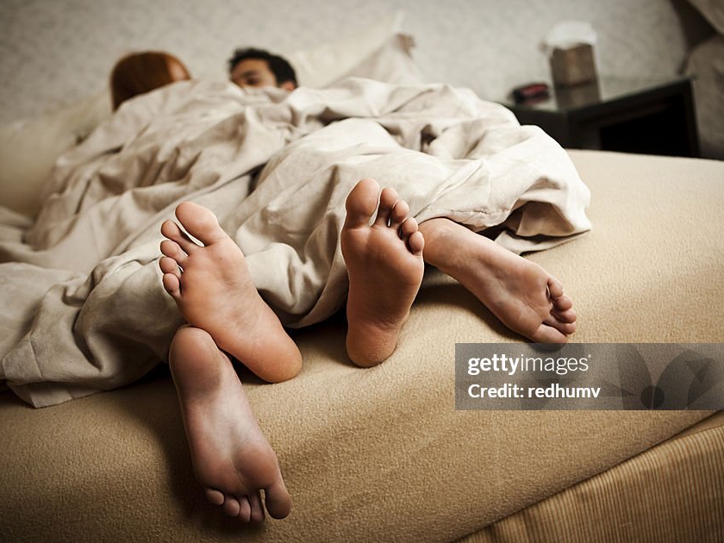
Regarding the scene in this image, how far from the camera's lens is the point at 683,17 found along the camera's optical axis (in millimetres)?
2389

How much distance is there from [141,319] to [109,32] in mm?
1562

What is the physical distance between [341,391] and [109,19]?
5.75 feet

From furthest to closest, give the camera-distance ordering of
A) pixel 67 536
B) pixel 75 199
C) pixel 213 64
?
pixel 213 64, pixel 75 199, pixel 67 536

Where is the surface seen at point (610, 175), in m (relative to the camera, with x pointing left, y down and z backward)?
(-0.38, -0.15, -0.97)

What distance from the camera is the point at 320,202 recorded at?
31.6 inches

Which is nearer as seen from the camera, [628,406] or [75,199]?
[628,406]

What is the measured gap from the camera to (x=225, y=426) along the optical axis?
0.61 m

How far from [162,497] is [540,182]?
1.76 ft

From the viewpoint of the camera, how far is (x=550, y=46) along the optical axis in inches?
80.3

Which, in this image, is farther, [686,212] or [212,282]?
[686,212]

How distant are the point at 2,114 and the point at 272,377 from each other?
5.57ft

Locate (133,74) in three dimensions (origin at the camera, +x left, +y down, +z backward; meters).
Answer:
(0.64, -0.55, -1.77)

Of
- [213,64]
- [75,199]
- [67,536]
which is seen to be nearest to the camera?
[67,536]

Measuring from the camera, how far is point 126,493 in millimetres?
621

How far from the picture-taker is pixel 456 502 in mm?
663

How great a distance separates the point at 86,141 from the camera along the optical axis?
155 centimetres

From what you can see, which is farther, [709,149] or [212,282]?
[709,149]

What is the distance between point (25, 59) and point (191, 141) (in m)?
1.11

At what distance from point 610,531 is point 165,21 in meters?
1.91

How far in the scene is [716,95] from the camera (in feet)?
7.09

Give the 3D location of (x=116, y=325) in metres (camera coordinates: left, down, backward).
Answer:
(0.28, 0.06, -0.73)

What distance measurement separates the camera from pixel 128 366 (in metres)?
0.76
